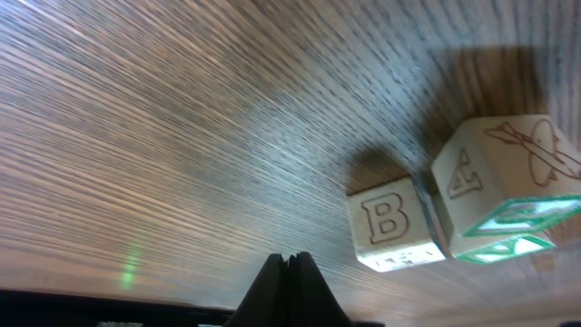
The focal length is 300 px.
1. Let me know the depth of the spot at (232,104). Measure in mm.
Depth: 86 millimeters.
2. Please tell me the depth of the spot at (484,269) as seen from the camera. Measure in mm.
280 millimeters.
3. Checking: how far is the spot at (286,269) from my camera right now (mm)?
Estimated at 85 millimeters.
4. Could you tell me how far apart the spot at (467,268) and the spot at (522,148) really are (mm)?
The distance is about 236 millimeters.
5. Where along the depth axis is the spot at (522,148), counting from the camera (mm)?
88 millimeters, roughly.
6. How far does the camera sit from the spot at (290,193) (mm)?
Estimated at 133 millimeters.
7. What's the distance from my viewpoint to the spot at (467,268) (mm)?
Around 276 millimeters.
